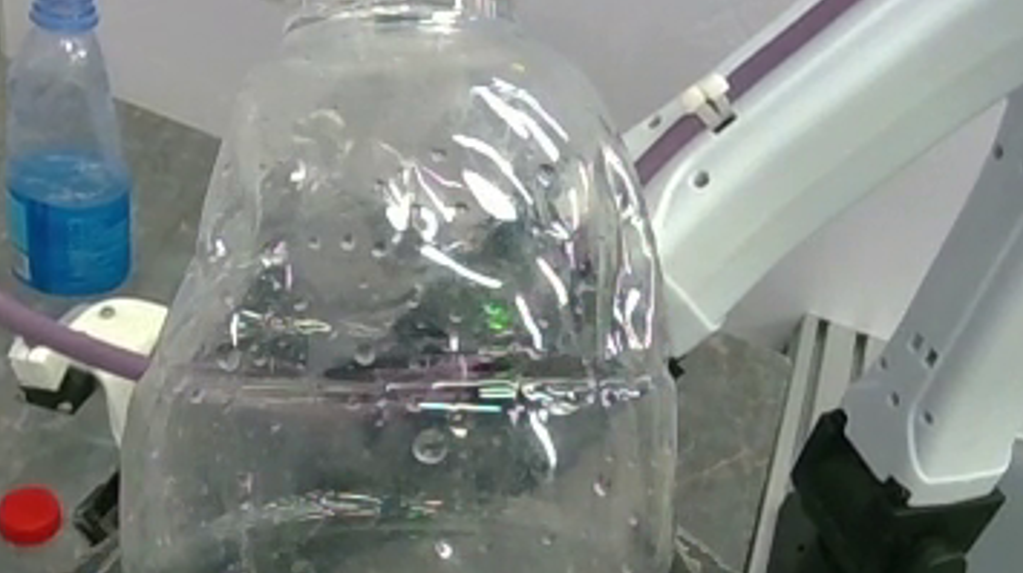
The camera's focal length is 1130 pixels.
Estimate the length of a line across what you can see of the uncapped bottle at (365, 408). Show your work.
Physical span ≈ 5.5 cm
Endpoints: (131, 408), (675, 408)
Span in the image = 675 - 131 = 544 px
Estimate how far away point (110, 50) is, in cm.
94.7
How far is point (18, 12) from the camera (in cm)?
95.1
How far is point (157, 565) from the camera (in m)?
0.105
